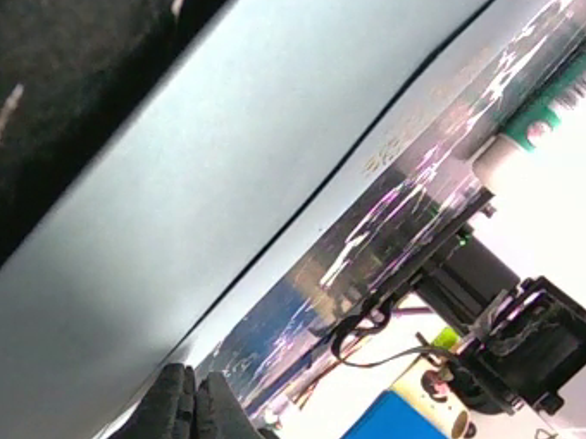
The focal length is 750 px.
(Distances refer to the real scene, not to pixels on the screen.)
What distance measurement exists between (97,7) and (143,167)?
19 millimetres

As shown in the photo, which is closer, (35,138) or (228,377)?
(35,138)

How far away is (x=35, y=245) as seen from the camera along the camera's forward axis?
5.9cm

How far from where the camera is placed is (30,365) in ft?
0.251

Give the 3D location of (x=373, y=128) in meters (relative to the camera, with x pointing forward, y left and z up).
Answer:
(0.117, -0.012, 0.014)

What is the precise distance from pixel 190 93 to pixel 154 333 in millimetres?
53

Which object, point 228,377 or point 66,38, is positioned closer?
point 66,38

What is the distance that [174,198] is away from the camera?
0.073m

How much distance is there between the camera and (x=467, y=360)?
572 millimetres

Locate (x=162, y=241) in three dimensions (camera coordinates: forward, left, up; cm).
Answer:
(7.9, 1.4, -0.2)

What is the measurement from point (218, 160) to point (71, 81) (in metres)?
0.027

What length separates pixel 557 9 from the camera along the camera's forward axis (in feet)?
0.601

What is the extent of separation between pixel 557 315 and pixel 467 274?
67 millimetres

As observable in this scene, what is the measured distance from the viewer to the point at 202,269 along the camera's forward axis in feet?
0.328

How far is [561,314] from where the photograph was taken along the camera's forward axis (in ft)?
1.760

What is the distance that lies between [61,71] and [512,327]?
0.540 m

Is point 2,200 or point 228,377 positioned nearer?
point 2,200

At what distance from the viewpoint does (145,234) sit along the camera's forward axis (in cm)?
7.4

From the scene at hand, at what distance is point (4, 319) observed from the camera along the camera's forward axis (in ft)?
0.211

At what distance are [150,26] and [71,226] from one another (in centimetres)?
1.8

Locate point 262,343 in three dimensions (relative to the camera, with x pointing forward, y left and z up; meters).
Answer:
(0.224, 0.009, -0.037)
